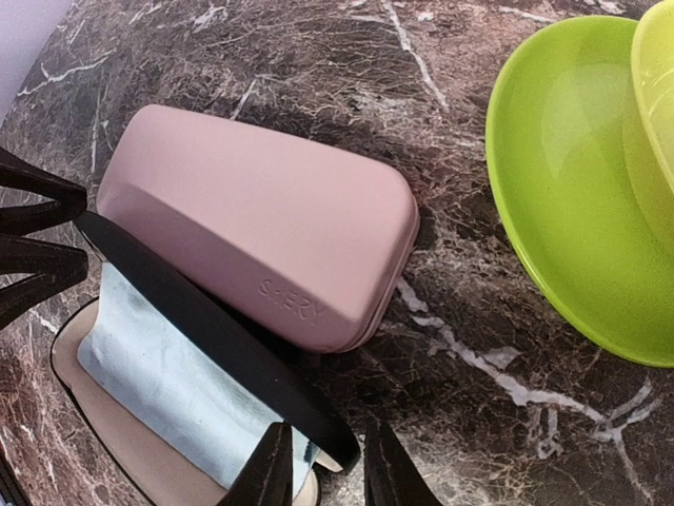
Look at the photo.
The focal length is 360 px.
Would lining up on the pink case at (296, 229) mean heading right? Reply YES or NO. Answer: NO.
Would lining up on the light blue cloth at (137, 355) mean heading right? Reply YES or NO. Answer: NO.
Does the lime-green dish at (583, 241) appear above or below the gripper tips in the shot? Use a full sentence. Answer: In the shot, the lime-green dish at (583, 241) is above the gripper tips.
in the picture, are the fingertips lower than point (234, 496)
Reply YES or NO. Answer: NO.
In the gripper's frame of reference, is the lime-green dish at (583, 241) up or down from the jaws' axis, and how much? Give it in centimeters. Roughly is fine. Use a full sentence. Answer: The gripper's vertical error to the lime-green dish at (583, 241), expressed in its own frame, is 4 cm up.
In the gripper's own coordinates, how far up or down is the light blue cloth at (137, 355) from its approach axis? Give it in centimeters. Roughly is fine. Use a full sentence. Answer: The up/down move of the end effector in its own frame that lines it up with the light blue cloth at (137, 355) is 3 cm down.
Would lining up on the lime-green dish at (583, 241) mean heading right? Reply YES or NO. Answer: YES.
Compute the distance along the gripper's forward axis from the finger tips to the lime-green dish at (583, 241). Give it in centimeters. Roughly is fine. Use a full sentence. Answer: Along the gripper's pointing direction, the lime-green dish at (583, 241) lies ahead of the fingertips by 4 cm.
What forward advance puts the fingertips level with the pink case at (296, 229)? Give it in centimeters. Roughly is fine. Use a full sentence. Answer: Depth-wise, along the approach, the pink case at (296, 229) lies in front of the fingers by 5 cm.
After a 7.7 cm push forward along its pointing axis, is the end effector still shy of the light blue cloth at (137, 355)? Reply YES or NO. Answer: NO.
